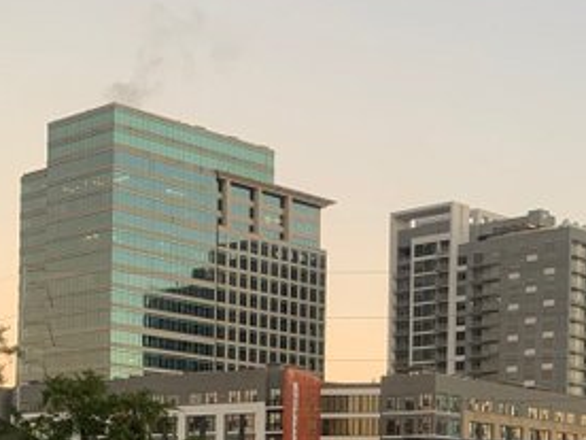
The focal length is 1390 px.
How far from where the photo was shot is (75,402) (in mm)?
65916

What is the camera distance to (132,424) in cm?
6634

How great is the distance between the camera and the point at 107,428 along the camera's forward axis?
218 feet

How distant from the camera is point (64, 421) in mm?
65820

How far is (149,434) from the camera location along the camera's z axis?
6714cm

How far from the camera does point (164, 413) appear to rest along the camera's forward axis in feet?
230
